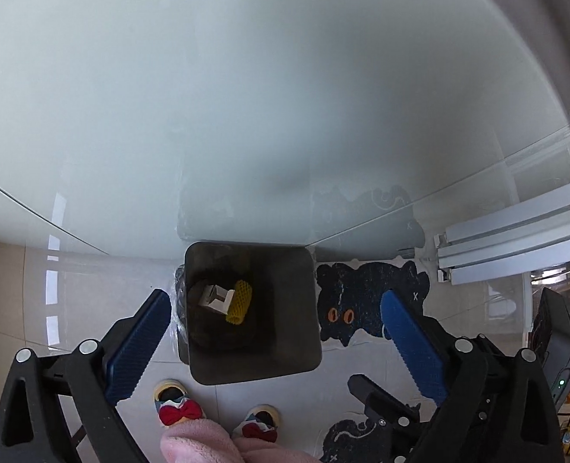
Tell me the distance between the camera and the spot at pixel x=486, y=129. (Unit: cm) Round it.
10 cm.

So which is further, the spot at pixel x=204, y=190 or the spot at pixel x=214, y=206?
The spot at pixel x=214, y=206.

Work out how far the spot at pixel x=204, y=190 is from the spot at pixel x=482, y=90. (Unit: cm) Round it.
17 cm.

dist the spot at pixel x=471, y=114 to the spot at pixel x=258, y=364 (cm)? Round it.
42 cm.

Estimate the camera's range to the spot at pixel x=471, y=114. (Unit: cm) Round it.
9 cm.

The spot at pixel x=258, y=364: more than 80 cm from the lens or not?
No.

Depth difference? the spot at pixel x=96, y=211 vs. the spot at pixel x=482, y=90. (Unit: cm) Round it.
14 cm.

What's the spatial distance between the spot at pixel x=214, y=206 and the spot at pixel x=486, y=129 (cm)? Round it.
20 cm.

